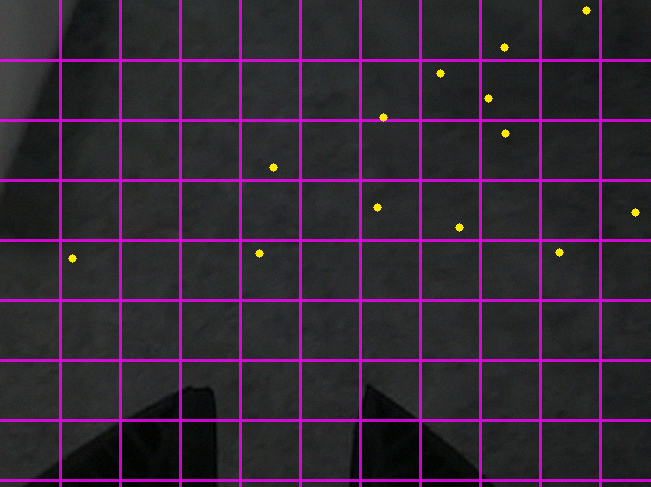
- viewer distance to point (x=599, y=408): 22 cm
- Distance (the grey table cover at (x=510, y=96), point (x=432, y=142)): 2 cm
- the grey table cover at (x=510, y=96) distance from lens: 20 cm
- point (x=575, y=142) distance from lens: 20 cm
